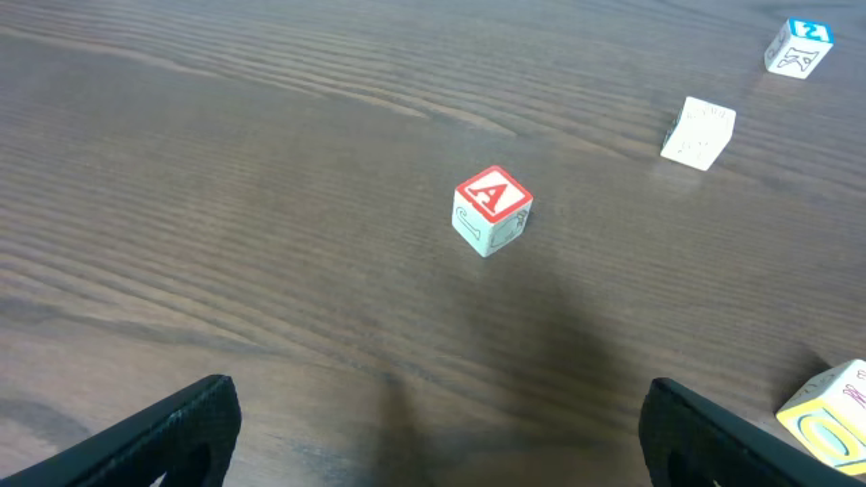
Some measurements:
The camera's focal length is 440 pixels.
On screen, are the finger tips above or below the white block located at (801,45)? below
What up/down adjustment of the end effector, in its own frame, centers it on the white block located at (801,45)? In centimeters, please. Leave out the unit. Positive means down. -6.3
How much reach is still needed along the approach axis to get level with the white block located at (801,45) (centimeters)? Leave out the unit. 29.1
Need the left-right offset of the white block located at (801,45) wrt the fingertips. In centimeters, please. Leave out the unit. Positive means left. -27.5
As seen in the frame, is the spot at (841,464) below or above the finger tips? below
